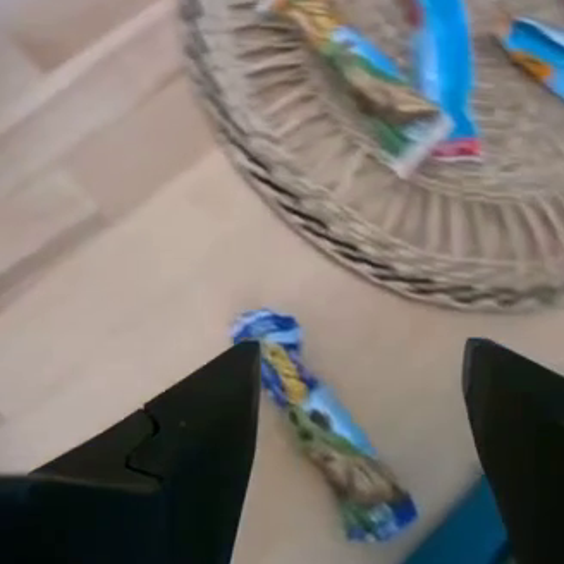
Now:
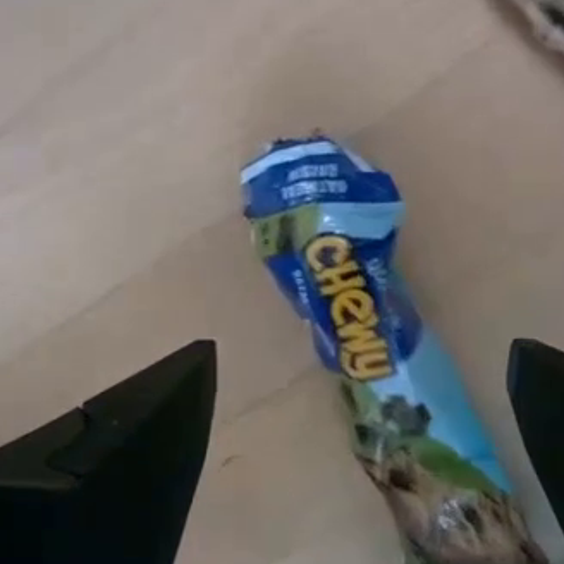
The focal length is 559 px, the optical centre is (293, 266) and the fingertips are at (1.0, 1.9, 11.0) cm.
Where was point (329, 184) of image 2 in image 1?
[270, 327]
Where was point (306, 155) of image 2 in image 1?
[259, 317]
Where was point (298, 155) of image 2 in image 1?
[255, 318]
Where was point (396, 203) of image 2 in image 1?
[298, 328]
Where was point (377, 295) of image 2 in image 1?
[297, 365]
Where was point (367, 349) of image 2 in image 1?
[297, 390]
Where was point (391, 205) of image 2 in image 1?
[296, 329]
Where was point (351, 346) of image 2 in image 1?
[290, 389]
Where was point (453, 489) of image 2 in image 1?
[353, 459]
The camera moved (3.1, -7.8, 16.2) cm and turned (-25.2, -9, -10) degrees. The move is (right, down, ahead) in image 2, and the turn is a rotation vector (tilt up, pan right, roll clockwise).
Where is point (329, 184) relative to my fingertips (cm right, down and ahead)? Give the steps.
Match in image 1: (270, 327)
Lens distortion: small
Without the rotation = (270, 327) rotated by (25.2, 9, 10) degrees = (372, 77)
Disparity in y = 77 - 184 = -107 px
Pixels from centre = 77 - 266 = -189 px
Depth = (focal length * move down - pixels from centre * move ahead) / disparity = (559 * (-7.8) - (-189) * 16.2) / (-107) = (-4360.2 - (-3061.8)) / (-107) = -1298.4 / (-107) = 12.1 cm
Right of the camera = (x - centre x) * depth / focal length = (329 - 293) * 12.1 / 559 = 0.8 cm
Down from the camera = (y - centre y) * depth / focal length = (184 - 266) * 12.1 / 559 = -1.8 cm
From the fingertips = (right, down, depth) - fingertips = (0.8, -1.8, 12.1) - (1.0, 1.9, 11.0) = (-0.2, -3.7, 1.1) cm
Is that point where the fingertips would close? no
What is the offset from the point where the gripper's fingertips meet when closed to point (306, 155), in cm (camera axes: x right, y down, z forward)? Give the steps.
Match in image 1: (259, 317)
Lens distortion: small
Without the rotation = (259, 317) rotated by (25.2, 9, 10) degrees = (363, 64)
Disparity in y = 64 - 155 = -91 px
Pixels from centre = 64 - 266 = -202 px
Depth = (focal length * move down - pixels from centre * move ahead) / disparity = (559 * (-7.8) - (-202) * 16.2) / (-91) = (-4360.2 - (-3272.4)) / (-91) = -1087.8 / (-91) = 12.0 cm
Right of the camera = (x - centre x) * depth / focal length = (306 - 293) * 12.0 / 559 = 0.3 cm
Down from the camera = (y - centre y) * depth / focal length = (155 - 266) * 12.0 / 559 = -2.4 cm
From the fingertips = (right, down, depth) - fingertips = (0.3, -2.4, 12.0) - (1.0, 1.9, 11.0) = (-0.7, -4.3, 1.0) cm
Is that point where the fingertips would close? no
